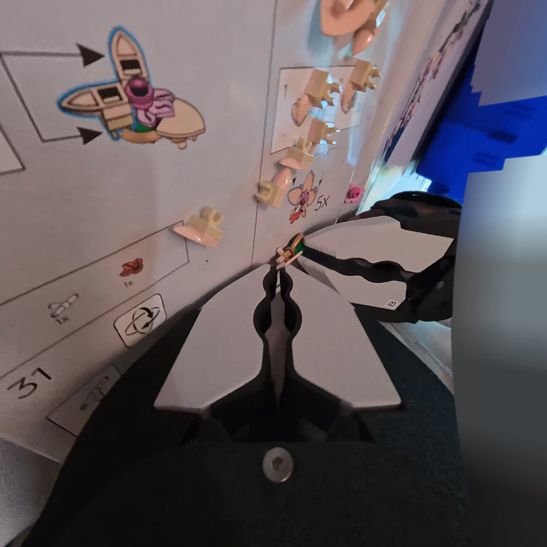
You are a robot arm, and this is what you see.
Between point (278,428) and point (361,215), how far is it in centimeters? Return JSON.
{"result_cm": 16.0}
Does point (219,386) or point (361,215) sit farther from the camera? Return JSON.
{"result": "point (361,215)"}
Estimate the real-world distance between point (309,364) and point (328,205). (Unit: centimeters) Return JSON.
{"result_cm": 12.1}
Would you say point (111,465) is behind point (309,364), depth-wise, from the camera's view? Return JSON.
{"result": false}
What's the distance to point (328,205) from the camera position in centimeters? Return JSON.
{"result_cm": 16.8}
